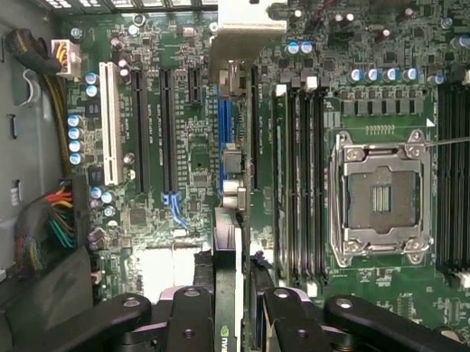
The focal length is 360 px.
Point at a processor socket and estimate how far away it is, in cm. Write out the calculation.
Position in the image: (380, 181)
Opposite edges: (378, 143), (381, 254)
Apparent size = √((381 - 378)² + (254 - 143)²) = 111 px
True size ≈ 8.3 cm
Depth = focal length · true size / apparent size = 360 · 8.3 / 111 = 26.9 cm
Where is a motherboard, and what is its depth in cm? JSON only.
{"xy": [373, 207], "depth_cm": 26.4}
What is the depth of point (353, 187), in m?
0.263
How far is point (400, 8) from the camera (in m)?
0.254
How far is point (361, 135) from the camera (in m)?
0.263
